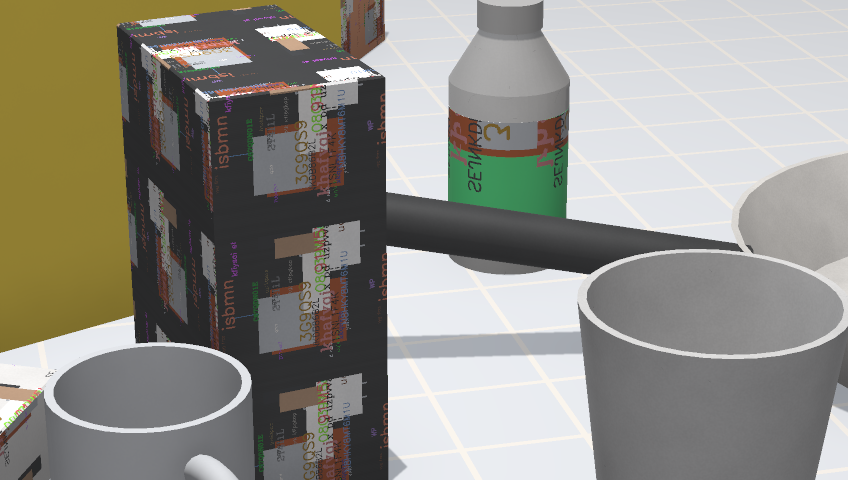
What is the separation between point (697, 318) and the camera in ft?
2.242

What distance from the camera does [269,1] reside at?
879mm

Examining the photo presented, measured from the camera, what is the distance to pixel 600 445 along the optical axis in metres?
0.645

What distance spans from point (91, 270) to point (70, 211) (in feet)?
0.099

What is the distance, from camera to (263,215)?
0.683m

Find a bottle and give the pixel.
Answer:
(508, 121)

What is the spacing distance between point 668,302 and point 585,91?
51.7cm

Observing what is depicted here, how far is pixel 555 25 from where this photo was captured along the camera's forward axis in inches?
51.86

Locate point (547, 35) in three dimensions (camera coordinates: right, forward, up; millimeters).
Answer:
(80, 1295, 132)

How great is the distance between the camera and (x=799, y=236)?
0.920 metres

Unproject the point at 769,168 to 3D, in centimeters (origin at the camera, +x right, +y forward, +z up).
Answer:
(18.3, 106.1, 3.8)

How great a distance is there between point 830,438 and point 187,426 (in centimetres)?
28.3

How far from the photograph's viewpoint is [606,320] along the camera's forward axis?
0.666 m

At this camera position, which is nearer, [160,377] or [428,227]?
[160,377]

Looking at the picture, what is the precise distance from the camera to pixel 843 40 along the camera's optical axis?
4.214 feet

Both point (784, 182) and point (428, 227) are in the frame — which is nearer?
point (428, 227)

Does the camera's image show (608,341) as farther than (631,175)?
No

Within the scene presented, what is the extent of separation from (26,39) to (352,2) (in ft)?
1.407
